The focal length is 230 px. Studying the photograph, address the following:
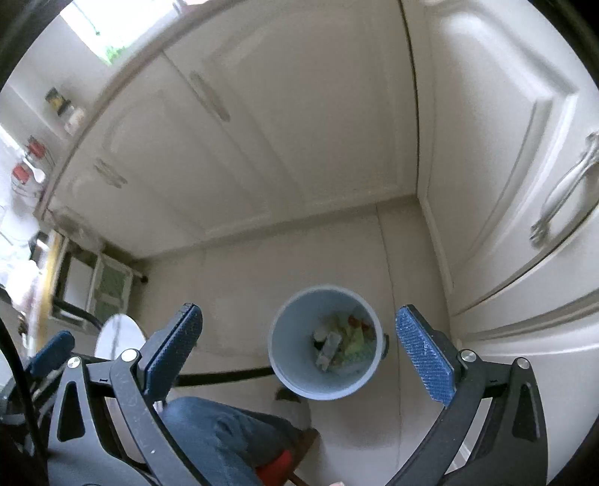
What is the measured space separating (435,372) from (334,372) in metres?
0.641

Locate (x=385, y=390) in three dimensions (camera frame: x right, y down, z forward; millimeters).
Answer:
(273, 456, 574)

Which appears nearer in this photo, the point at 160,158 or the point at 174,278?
the point at 160,158

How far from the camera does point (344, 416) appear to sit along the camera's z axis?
1.882ft

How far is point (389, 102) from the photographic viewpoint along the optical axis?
0.443 metres

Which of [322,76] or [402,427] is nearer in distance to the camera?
[322,76]

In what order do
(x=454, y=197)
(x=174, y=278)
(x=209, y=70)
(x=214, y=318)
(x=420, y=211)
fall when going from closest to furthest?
(x=209, y=70) < (x=454, y=197) < (x=420, y=211) < (x=214, y=318) < (x=174, y=278)

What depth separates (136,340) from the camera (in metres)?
0.386

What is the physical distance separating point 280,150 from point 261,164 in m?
0.074

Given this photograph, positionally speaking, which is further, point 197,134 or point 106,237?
point 106,237

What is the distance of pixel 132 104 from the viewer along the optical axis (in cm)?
38.3

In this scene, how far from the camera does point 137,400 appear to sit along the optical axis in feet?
0.149

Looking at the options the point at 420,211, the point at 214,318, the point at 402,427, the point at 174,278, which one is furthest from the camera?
the point at 174,278

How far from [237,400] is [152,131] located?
930mm

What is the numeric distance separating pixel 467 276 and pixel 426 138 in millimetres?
348

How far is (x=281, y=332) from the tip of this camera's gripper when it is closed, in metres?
0.465

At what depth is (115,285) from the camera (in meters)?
1.007

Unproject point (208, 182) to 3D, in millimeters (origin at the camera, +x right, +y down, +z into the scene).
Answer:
(-277, -189, 669)

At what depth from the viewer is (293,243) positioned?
0.886m

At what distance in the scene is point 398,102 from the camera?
437 millimetres

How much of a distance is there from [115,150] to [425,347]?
2.605 ft

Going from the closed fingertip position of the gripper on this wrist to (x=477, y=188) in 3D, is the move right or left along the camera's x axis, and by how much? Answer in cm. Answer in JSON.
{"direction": "right", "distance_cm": 31.9}

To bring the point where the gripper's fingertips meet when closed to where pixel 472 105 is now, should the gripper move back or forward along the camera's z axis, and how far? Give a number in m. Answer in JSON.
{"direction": "forward", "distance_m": 0.102}

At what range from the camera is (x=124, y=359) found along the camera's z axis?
0.197 feet

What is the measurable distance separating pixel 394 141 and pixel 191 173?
59.3 cm

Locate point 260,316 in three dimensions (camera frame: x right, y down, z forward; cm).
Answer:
(-13.5, 26.8, 81.5)

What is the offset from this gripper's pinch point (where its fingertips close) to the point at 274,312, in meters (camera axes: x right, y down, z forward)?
(-0.083, 0.213, 0.672)
